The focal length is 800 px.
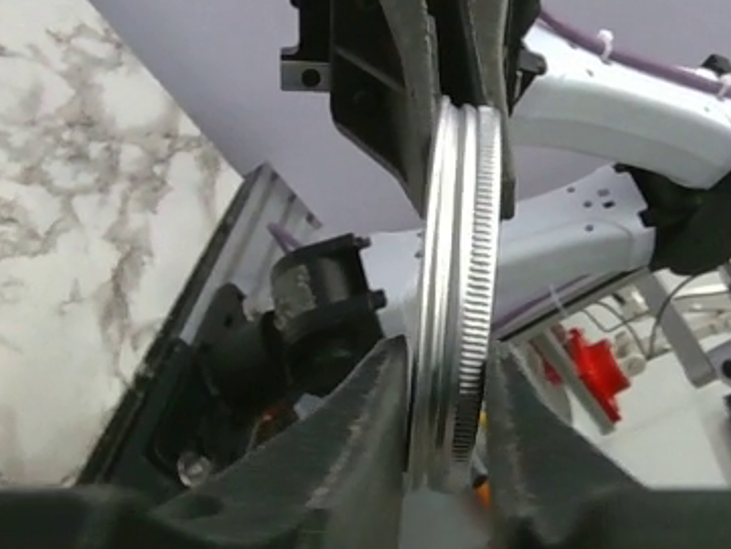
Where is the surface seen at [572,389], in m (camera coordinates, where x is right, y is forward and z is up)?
(0.404, 1.518, -0.226)

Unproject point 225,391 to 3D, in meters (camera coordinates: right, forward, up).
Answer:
(-0.095, 0.576, -0.082)

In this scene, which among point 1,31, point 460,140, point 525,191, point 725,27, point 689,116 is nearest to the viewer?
point 460,140

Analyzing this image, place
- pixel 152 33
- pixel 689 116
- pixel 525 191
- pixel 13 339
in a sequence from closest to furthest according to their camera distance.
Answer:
pixel 689 116 → pixel 13 339 → pixel 152 33 → pixel 525 191

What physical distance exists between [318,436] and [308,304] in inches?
16.96

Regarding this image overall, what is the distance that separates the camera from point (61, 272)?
1.762 ft

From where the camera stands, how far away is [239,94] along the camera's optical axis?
80.1cm

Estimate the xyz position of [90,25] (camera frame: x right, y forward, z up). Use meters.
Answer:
(-0.233, 0.713, 0.214)

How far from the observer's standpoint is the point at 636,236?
511 mm

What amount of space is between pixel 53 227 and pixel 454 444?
1.560 ft

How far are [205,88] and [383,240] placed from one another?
338 mm

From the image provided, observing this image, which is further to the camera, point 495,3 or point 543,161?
point 543,161

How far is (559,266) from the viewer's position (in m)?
0.528

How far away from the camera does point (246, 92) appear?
799 mm

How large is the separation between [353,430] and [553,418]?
26 millimetres

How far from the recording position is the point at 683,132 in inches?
17.49

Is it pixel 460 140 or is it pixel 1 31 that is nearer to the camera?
pixel 460 140

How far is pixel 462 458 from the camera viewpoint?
5.31 inches

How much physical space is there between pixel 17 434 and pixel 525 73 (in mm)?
325

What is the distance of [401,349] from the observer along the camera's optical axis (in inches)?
5.48

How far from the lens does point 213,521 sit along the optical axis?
2.85 inches

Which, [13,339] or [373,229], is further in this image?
[373,229]

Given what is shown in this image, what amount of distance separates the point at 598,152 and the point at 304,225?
0.454 meters
